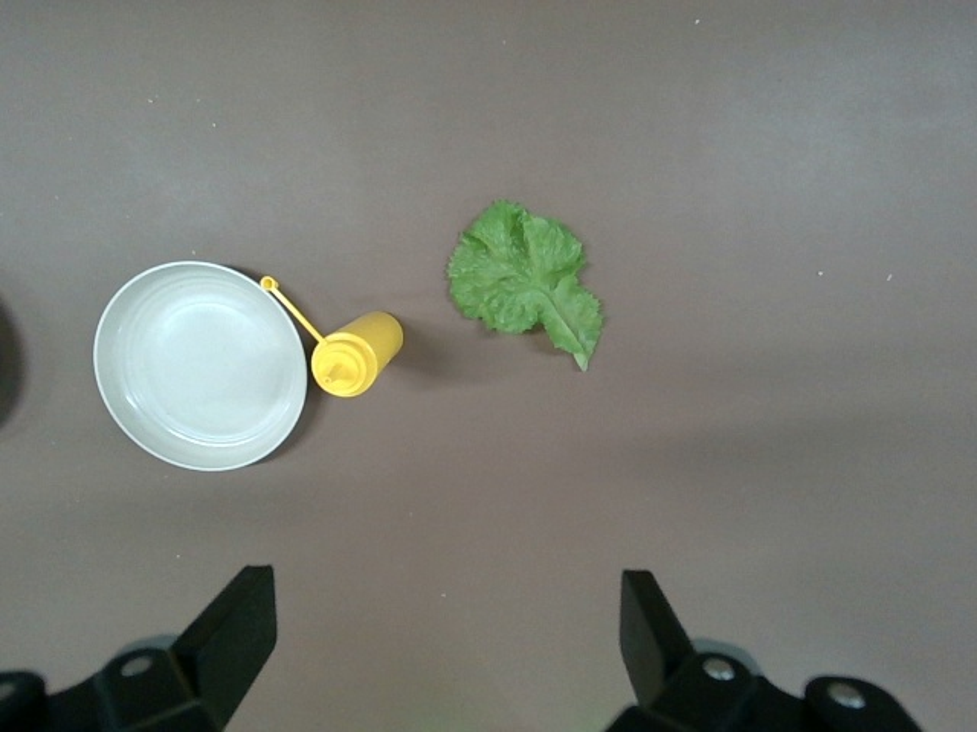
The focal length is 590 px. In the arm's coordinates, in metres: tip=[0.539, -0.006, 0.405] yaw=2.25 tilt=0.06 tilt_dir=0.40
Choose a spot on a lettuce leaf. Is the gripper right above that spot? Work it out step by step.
Lettuce leaf: at (516, 260)
Going straight down, the gripper lands at: (483, 358)
Gap right in the image ~ 0.031 m
Gap up in the image ~ 0.092 m
Image right, in the arm's axes = (cos(yaw), sin(yaw)) = (cos(2.25), sin(2.25)) = (-0.628, 0.778)
Image up, in the arm's axes = (-sin(yaw), cos(yaw)) = (-0.778, -0.628)
Move = gap right * image right + gap up * image up = 0.031 * (-0.628, 0.778) + 0.092 * (-0.778, -0.628) = (-0.091, -0.034) m
Target = tip + move = (0.539, -0.006) + (-0.091, -0.034) = (0.448, -0.040) m
Length of the move = sqrt((-0.091)**2 + (-0.034)**2) = 0.097 m
Lined up (within 0.02 m)? 0.097 >= 0.02, so no
